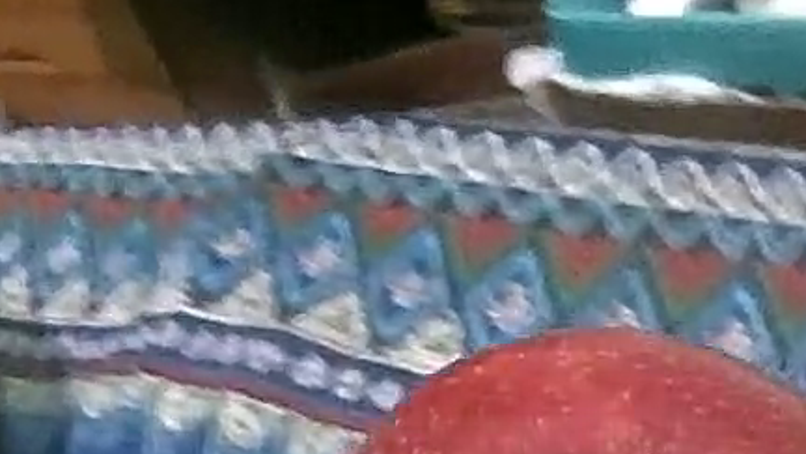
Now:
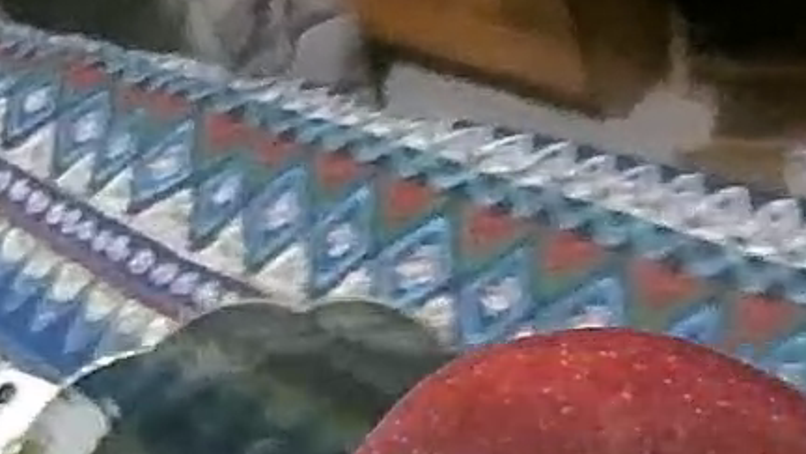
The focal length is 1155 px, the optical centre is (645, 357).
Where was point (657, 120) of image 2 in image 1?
hidden
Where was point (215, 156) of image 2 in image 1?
out of view
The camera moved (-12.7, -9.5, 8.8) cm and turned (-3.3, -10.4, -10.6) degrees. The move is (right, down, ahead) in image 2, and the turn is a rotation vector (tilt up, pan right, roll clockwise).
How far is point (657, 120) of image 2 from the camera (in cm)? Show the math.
Same point in image 1: hidden, so can't triangulate
Depth by eye ~ 94.1 cm
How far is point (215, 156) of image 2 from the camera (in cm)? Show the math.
Same point in image 1: out of view, so can't triangulate
Depth by eye ~ 45.5 cm
